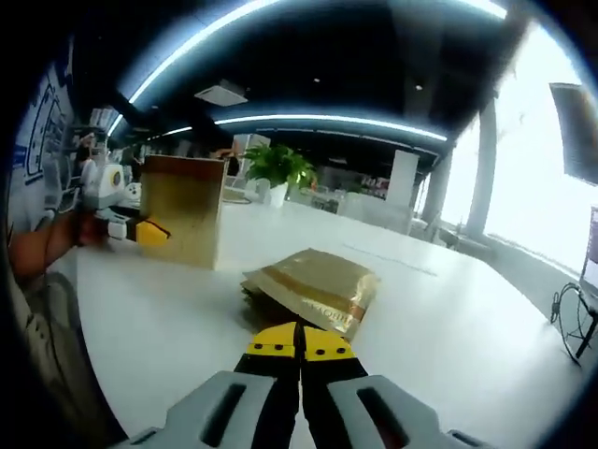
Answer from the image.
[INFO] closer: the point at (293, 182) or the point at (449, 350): The point at (449, 350)
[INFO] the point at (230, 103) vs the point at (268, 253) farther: The point at (230, 103)
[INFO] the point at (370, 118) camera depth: 3.61 m
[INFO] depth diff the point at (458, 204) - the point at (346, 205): 1.38 m
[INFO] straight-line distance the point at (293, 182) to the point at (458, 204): 3.14 m
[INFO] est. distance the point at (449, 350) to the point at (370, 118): 4.44 m
